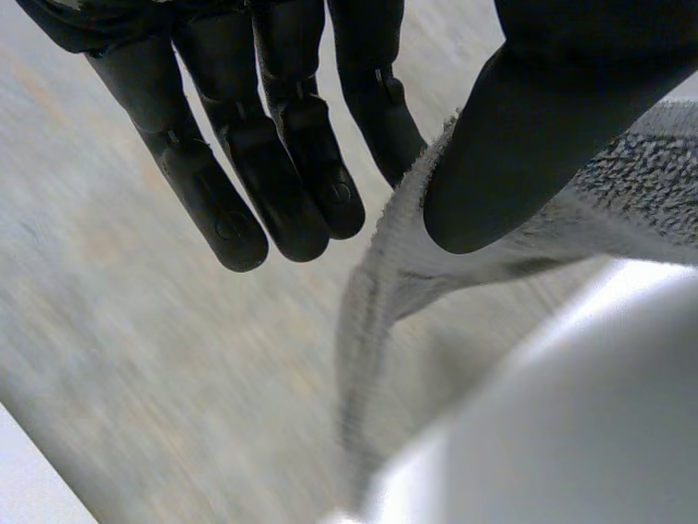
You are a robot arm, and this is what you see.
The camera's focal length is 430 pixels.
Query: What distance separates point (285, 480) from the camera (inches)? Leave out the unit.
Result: 19.0
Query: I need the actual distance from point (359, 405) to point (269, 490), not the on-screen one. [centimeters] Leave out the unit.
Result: 13.7
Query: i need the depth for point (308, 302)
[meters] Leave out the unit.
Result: 0.499
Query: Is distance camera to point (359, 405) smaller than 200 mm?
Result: No
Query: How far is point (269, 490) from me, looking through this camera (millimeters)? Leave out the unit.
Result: 480
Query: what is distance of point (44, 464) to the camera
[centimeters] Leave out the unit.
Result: 44.0
